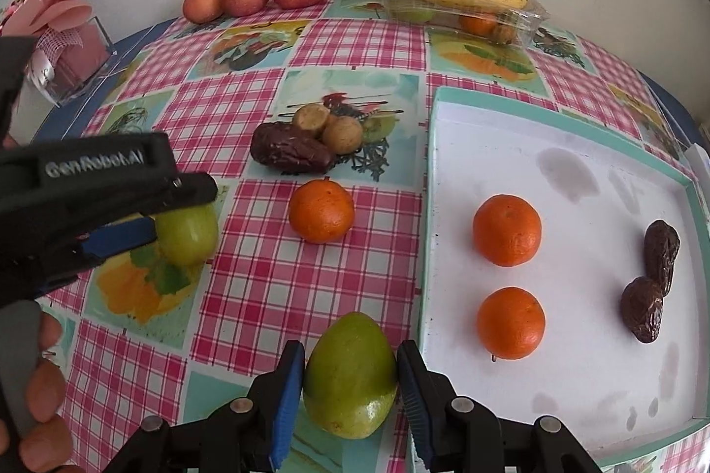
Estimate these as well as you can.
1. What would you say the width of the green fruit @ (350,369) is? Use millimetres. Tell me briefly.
The green fruit @ (350,369) is roughly 37 millimetres across.
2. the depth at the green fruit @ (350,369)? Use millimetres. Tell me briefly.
The green fruit @ (350,369) appears at a camera distance of 107 millimetres.
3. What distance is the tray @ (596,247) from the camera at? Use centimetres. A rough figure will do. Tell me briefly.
The distance from the camera to the tray @ (596,247) is 16 centimetres.
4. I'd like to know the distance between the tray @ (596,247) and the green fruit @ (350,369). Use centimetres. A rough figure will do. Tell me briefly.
The tray @ (596,247) and the green fruit @ (350,369) sit about 19 centimetres from each other.
